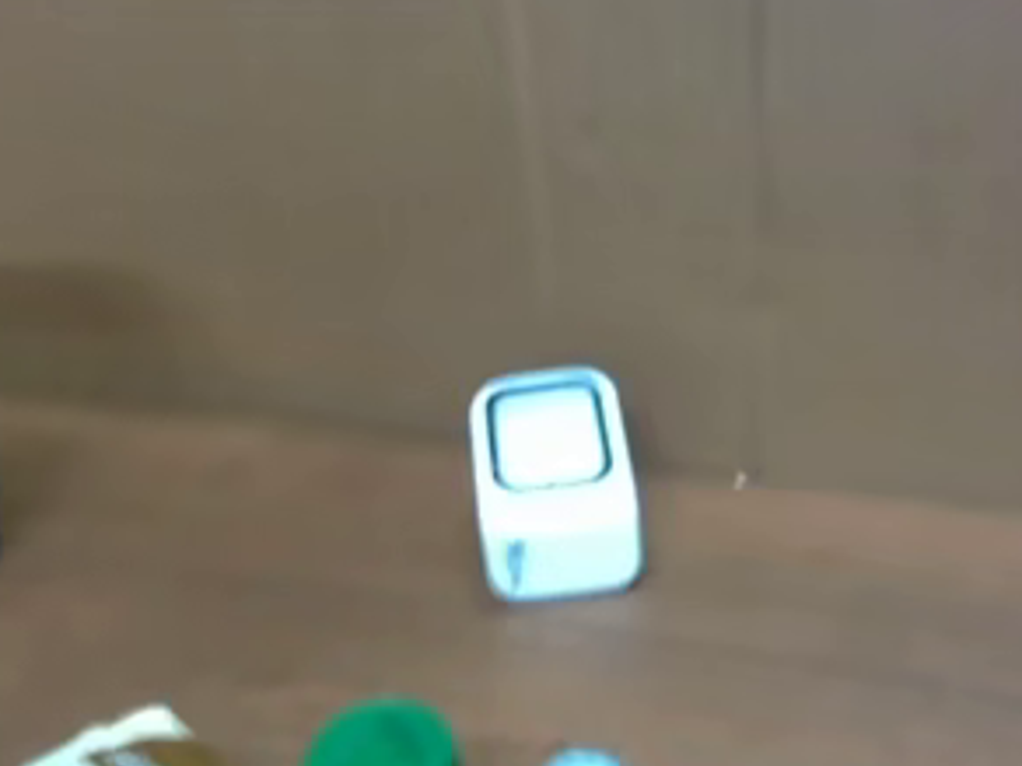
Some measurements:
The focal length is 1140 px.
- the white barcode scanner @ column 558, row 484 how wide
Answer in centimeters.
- 8.9 cm
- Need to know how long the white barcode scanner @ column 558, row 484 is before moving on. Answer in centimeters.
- 14.0 cm
